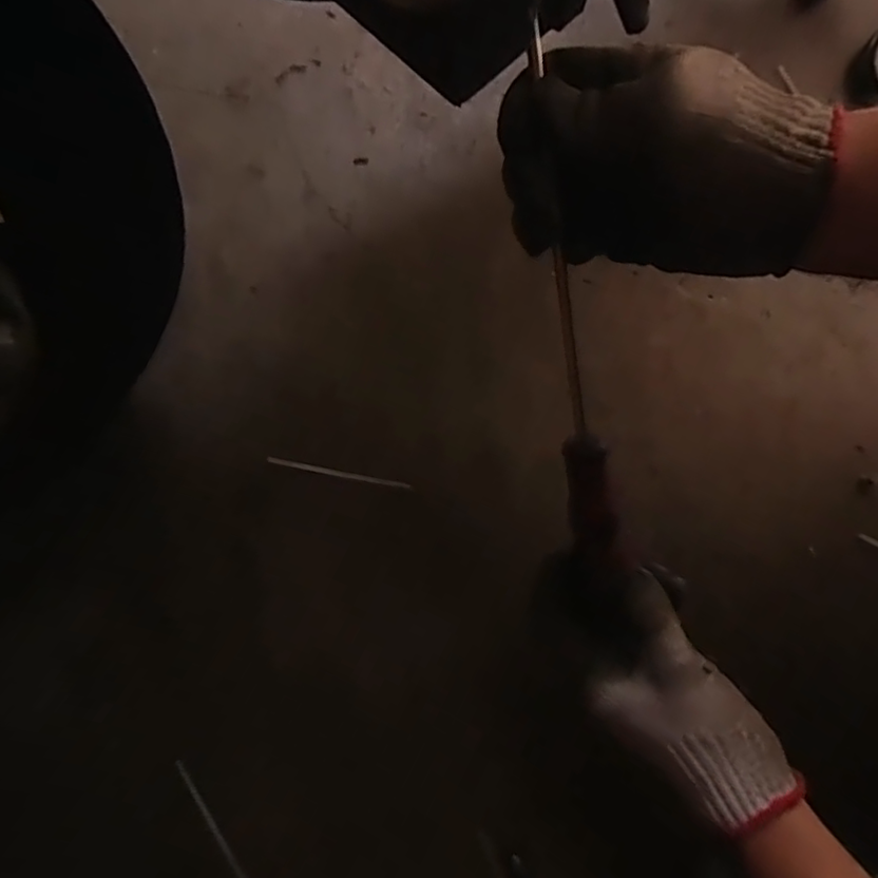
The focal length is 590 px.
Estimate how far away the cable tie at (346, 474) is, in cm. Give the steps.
Edge pixels: (265, 460), (412, 489)
Real size ≈ 11.1 cm
Apparent size = √((412 − 265)² + (489 − 460)²) = 150 px
Distance = focal length × real size ÷ apparent size = 590 × 11.1 ÷ 150 = 43.7 cm
